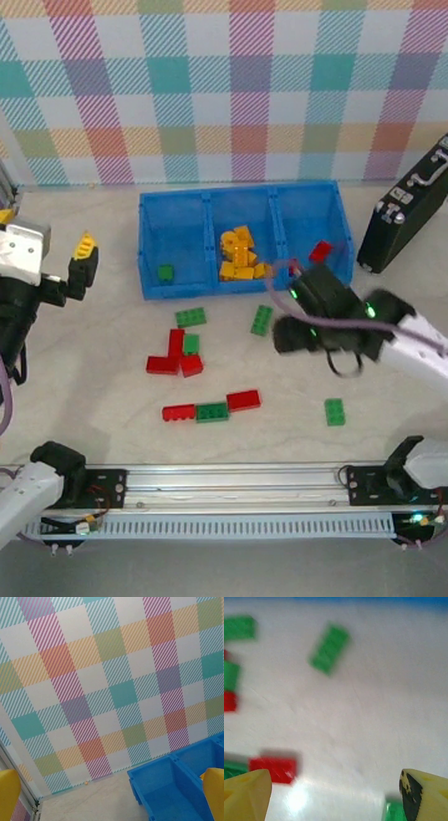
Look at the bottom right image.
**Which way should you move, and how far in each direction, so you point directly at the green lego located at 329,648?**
That's 0.6 cm to the left and 3.7 cm up.

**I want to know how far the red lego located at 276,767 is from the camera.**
Close to 25.5 cm.

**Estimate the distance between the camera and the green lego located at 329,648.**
Approximately 24.8 cm.

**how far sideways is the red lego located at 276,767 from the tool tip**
8.0 cm to the left, roughly.

